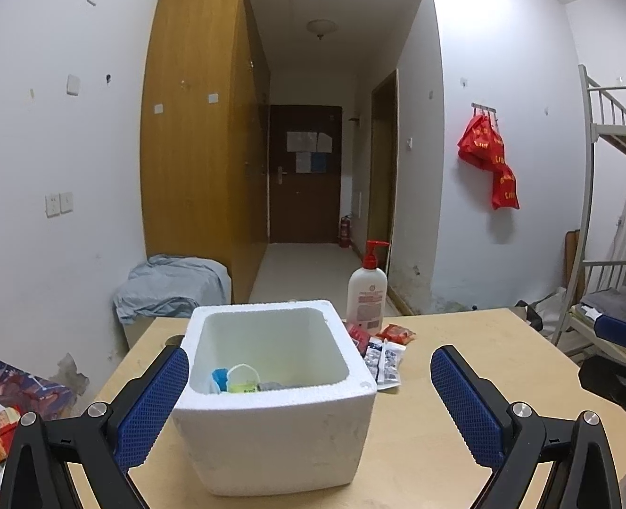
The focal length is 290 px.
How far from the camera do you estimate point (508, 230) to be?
1686mm

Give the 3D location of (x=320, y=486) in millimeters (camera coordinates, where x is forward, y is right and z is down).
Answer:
(245, 9, 255)

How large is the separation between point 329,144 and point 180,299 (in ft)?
11.027

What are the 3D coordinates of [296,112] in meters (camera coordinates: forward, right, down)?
(3.833, -0.228, -2.040)

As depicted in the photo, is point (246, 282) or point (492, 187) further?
point (246, 282)

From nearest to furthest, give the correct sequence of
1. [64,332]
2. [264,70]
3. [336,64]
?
[64,332]
[264,70]
[336,64]

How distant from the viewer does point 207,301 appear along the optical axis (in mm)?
1428

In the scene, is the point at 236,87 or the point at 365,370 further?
the point at 236,87

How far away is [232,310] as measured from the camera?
34.3 cm

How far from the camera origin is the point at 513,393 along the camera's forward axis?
0.371 m

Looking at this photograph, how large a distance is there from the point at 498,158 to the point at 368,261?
1486mm

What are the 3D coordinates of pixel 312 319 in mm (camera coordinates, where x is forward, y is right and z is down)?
(358, -1, 82)

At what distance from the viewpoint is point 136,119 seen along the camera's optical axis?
1.401m

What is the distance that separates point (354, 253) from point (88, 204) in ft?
10.912

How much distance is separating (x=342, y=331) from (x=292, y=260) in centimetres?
324.2

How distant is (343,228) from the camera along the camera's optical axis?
4180mm

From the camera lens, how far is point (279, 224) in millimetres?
4258

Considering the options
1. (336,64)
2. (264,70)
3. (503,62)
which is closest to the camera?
(503,62)

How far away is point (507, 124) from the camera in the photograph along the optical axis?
4.863 ft

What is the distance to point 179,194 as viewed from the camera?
1607 millimetres

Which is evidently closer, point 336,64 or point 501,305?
point 501,305

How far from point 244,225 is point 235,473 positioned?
2.096m

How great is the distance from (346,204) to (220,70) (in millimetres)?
3032
